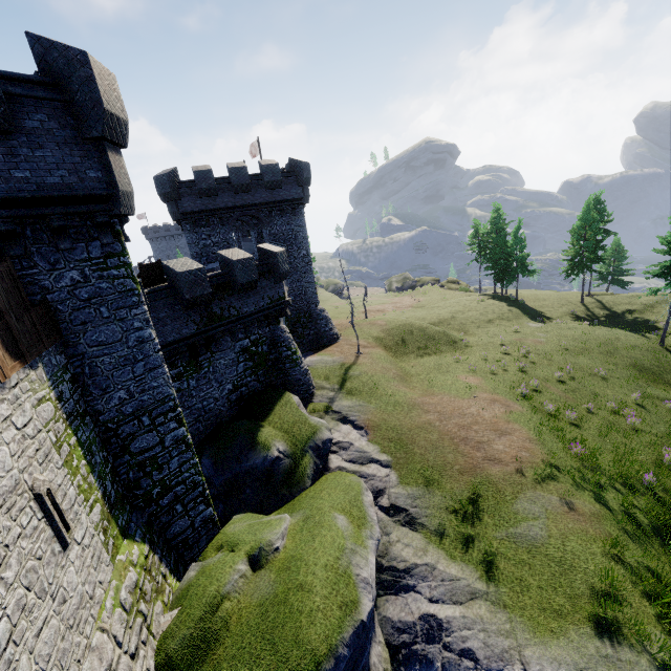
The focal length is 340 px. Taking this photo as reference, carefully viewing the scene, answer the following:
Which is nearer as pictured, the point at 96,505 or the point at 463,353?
the point at 96,505

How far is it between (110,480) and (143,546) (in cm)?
229

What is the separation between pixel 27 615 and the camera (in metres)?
5.49

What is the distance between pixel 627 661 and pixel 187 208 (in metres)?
30.6

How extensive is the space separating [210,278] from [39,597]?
13693 mm

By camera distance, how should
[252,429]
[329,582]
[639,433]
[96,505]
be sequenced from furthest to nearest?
[639,433]
[252,429]
[329,582]
[96,505]

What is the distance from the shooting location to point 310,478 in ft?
52.8

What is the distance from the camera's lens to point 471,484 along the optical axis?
14852 mm

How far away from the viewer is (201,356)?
17.8 meters

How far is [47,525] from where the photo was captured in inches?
258

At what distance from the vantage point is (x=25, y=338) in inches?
293

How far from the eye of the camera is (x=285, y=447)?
17078 millimetres

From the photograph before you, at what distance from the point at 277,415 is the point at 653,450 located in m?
20.5

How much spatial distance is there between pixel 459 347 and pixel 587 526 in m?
20.2

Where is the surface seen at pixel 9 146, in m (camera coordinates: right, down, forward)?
(-7.34, -4.27, 7.56)

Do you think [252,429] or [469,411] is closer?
[252,429]

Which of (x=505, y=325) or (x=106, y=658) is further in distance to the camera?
(x=505, y=325)

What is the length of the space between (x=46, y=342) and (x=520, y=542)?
15.8 meters

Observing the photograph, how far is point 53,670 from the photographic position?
18.8ft

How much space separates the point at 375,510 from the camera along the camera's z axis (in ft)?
49.2

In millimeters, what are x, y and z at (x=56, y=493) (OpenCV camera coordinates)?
(-5891, 3327, 7074)

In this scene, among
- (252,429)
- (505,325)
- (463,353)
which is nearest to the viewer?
(252,429)

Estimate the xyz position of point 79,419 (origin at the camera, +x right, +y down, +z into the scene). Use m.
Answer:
(-6.77, 2.23, 8.86)
